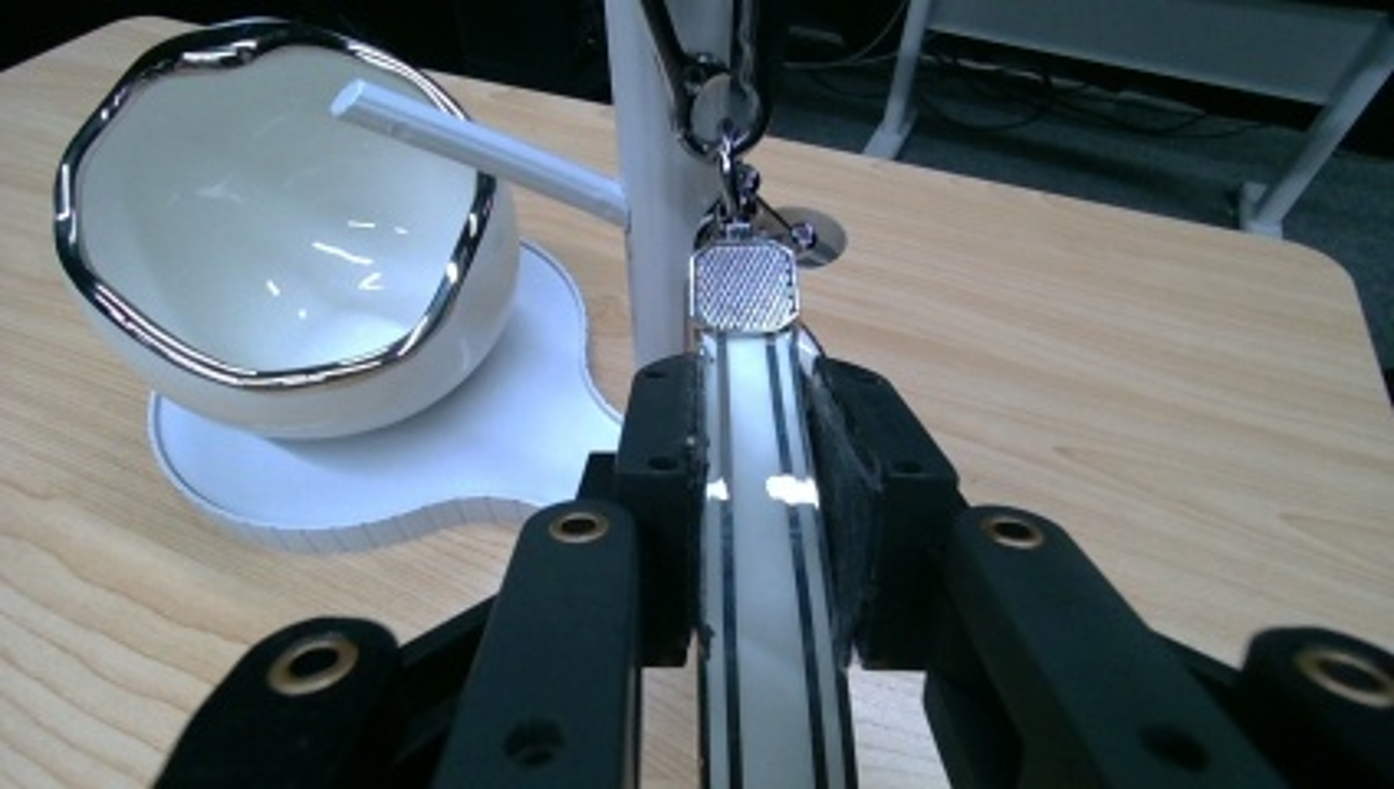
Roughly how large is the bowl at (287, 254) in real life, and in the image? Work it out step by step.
True size: about 12.4 cm
Edges: (143, 377), (434, 86)
Size in pixels = sqrt((434 - 143)^2 + (377 - 86)^2) = 412 px
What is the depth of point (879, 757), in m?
0.198
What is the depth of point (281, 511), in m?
0.237
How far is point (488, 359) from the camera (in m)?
0.281
